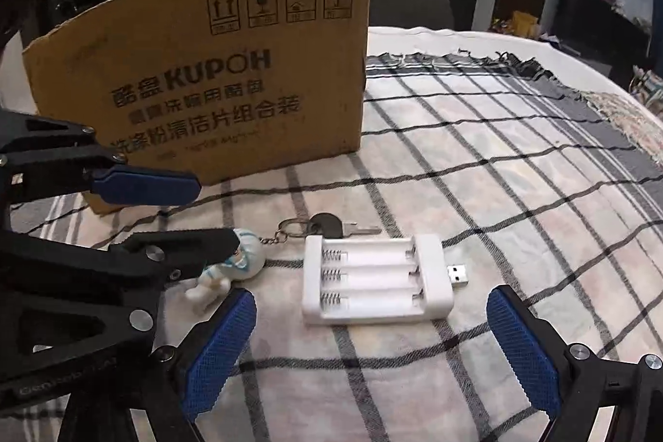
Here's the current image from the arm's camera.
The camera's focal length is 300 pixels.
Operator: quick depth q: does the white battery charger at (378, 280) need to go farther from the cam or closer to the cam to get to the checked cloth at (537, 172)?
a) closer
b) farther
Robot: b
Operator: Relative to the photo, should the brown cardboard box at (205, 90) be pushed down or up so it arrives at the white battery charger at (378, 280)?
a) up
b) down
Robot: b
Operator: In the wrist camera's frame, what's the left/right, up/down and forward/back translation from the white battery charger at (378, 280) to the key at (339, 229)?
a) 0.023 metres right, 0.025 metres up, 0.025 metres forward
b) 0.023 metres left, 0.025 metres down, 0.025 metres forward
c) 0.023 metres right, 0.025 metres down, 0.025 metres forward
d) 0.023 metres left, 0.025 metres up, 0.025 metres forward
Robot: d
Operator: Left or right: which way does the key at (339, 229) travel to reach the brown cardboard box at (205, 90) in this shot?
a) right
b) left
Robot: b
